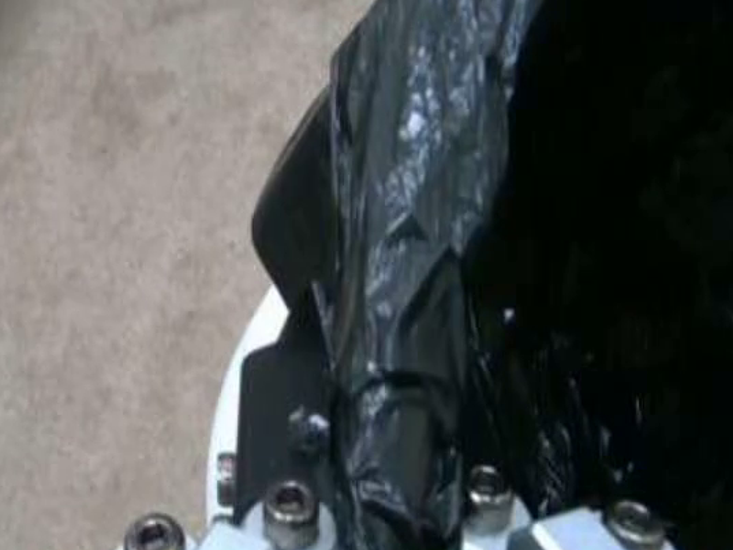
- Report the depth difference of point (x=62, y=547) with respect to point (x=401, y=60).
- 31.0 cm, approximately.
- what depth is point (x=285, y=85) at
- Around 69.2 cm.
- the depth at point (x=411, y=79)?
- Its depth is about 10.8 cm.
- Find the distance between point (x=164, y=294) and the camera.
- I'd estimate 54.0 cm.
